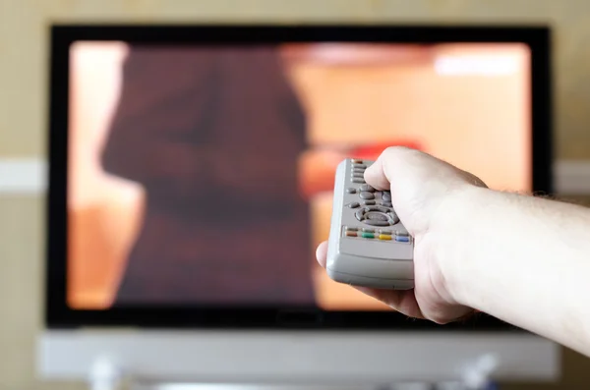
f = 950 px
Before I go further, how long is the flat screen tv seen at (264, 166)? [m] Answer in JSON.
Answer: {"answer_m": 1.06}
